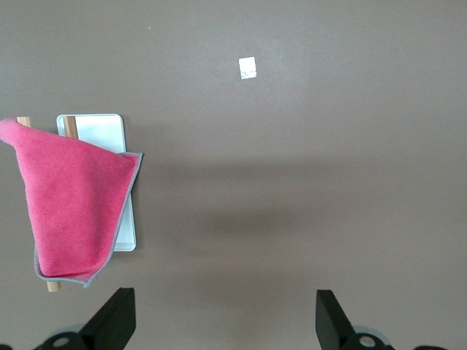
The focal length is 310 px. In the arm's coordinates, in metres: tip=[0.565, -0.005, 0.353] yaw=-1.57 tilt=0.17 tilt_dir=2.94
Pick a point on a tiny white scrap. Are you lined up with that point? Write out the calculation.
Tiny white scrap: pixel (248, 67)
Spot straight below the gripper: (247, 161)
Error right in the picture ≈ 0.004 m
Error up in the picture ≈ 0.149 m
Picture right, in the arm's axes = (cos(yaw), sin(yaw)) = (cos(-1.57), sin(-1.57)) = (0.001, -1.000)
Picture up, in the arm's axes = (-sin(yaw), cos(yaw)) = (1.000, 0.001)
Move = error right * picture right + error up * picture up = 0.004 * (0.001, -1.000) + 0.149 * (1.000, 0.001) = (0.149, -0.004) m
Goal = tip + move = (0.565, -0.005) + (0.149, -0.004) = (0.714, -0.009) m
Length of the move = sqrt(0.149^2 + (-0.004)^2) = 0.149 m
Lined up (within 0.02 m)? 0.149 >= 0.02, so no
